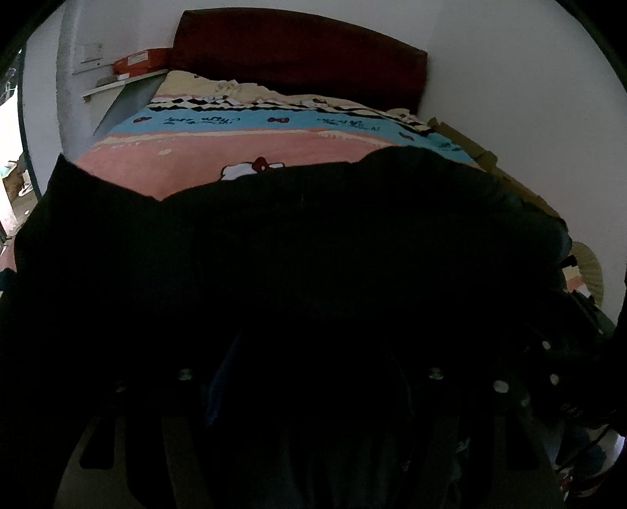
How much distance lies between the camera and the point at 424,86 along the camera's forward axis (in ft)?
3.56

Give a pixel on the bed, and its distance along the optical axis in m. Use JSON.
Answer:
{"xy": [235, 145], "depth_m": 0.474}

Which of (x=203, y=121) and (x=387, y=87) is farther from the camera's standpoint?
(x=387, y=87)

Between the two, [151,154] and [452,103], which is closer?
[151,154]

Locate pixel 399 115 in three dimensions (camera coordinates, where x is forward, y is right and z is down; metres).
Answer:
(1.101, 0.499, -0.840)

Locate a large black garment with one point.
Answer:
(314, 235)

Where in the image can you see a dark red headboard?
[298,51]

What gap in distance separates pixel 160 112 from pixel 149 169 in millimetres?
549

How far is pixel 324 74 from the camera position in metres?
0.96

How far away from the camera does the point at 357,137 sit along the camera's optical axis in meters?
0.69

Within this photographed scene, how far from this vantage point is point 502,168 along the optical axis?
0.74 meters

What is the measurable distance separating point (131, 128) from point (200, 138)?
34.4 centimetres

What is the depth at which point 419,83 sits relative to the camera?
3.467 ft

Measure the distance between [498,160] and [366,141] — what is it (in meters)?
0.68

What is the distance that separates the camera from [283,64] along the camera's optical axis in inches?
34.95

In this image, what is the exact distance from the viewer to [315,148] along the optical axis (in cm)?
52.7

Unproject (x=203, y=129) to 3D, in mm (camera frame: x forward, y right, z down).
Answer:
(547, -301, -377)

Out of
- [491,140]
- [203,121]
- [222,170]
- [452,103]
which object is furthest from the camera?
[452,103]

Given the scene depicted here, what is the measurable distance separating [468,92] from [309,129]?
971 mm

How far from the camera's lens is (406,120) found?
101.7 centimetres
